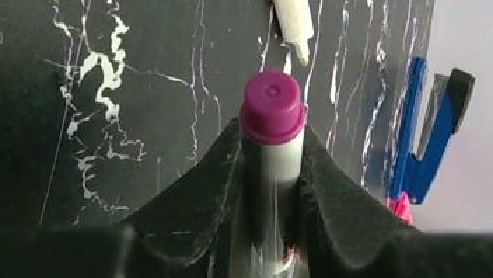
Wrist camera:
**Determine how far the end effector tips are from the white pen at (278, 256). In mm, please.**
32 mm

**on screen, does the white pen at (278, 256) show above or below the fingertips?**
below

